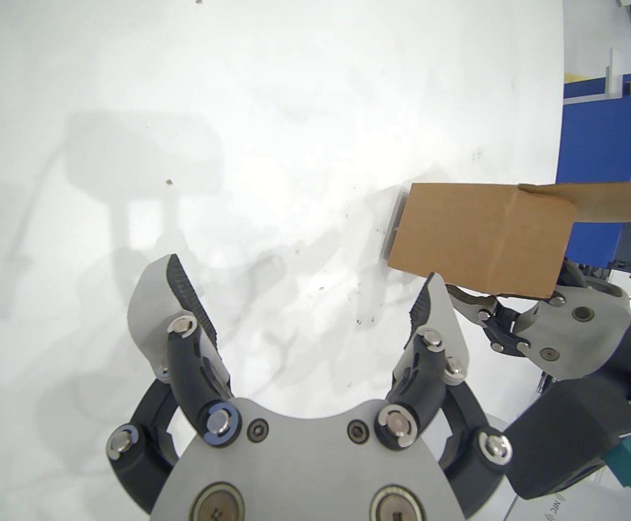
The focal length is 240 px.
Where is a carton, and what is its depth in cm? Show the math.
Position in the image: (478, 237)
Edge pixels: (506, 184), (506, 296)
Apparent size = 296 − 184 = 112 px
Actual size ≈ 7.8 cm
Distance from the camera = focal length × actual size ÷ apparent size = 240 × 7.8 ÷ 112 = 16.7 cm
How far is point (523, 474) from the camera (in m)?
0.105
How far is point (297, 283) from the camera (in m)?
0.184
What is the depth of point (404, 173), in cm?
22.1
